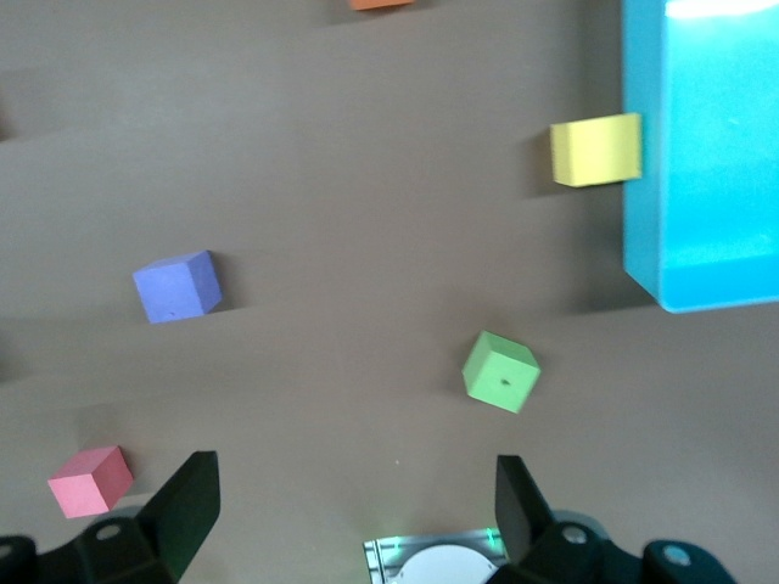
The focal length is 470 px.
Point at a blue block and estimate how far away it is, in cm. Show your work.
Position in the image: (177, 286)
Opposite edges: (171, 258), (185, 317)
Size in pixels = √((185 − 171)² + (317 − 258)²) = 61 px
Actual size ≈ 6.5 cm
Distance from the camera = focal length × actual size ÷ size in pixels = 470 × 6.5 ÷ 61 = 50.1 cm
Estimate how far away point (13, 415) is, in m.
0.625
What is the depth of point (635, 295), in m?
0.546
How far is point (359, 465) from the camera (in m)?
0.632
